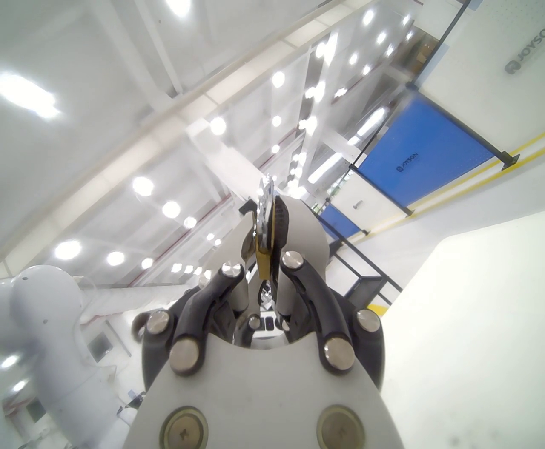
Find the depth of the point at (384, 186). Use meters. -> 3.118 m from the camera.
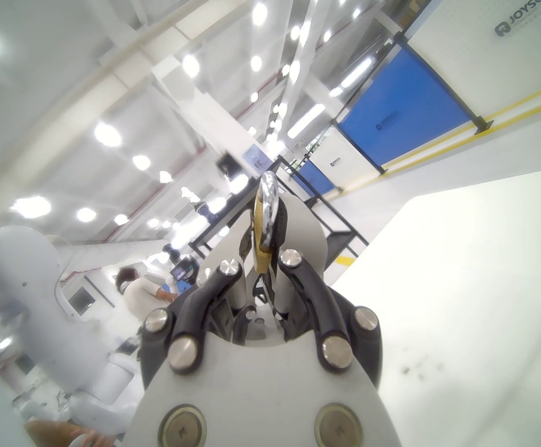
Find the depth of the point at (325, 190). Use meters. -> 4.399 m from the camera.
